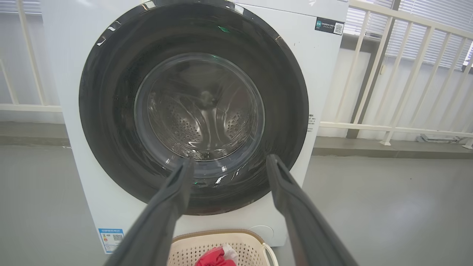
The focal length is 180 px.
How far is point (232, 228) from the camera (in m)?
0.538
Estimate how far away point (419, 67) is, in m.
1.237
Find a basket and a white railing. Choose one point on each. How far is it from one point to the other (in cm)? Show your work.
Basket: pixel (191, 245), depth ≈ 49.9 cm
White railing: pixel (393, 128), depth ≈ 141.4 cm
Gap in the image plane ≈ 142.7 cm
Depth gap = 141.4 - 49.9 = 91.5 cm
Distance = sqrt(gap in the image plane^2 + depth gap^2) = sqrt(142.7^2 + 91.5^2) = 169.5 cm
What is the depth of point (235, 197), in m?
0.458
